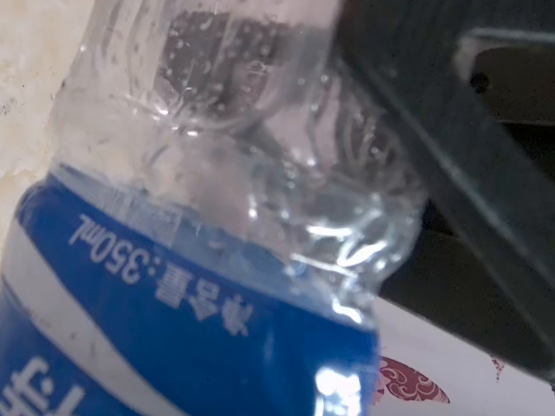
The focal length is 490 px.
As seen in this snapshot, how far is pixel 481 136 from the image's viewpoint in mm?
73

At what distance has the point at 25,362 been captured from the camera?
0.062 meters

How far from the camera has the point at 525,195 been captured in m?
0.076

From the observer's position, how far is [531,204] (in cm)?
7.6

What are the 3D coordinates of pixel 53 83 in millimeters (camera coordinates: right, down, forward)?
(-197, -102, 397)

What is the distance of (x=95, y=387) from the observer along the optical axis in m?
0.062

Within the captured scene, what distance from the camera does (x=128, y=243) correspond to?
64mm

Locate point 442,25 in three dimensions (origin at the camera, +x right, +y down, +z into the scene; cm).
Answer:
(2.0, -2.3, 7.0)

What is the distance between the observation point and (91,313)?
0.062 metres

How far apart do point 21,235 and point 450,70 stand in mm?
62

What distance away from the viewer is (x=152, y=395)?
0.205 feet

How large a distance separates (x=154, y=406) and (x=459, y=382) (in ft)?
2.287

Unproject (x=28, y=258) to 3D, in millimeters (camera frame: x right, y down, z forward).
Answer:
(-35, 7, 65)

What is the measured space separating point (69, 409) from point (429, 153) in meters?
0.055

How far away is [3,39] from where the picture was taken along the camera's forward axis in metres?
0.340

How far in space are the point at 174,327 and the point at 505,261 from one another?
45 mm
